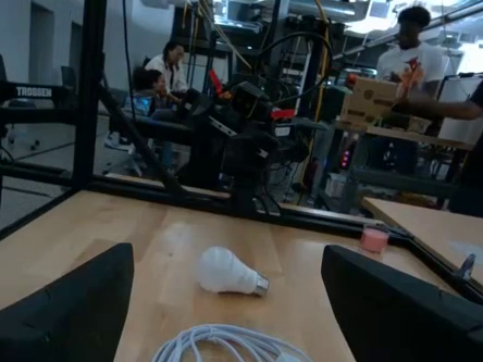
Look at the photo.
Q1. Estimate the straight-line distance from the gripper tips to the lightbulb near (226, 276).
(1) 1491 mm
(2) 727 mm
(3) 3056 mm
(4) 355 mm
A1. 4

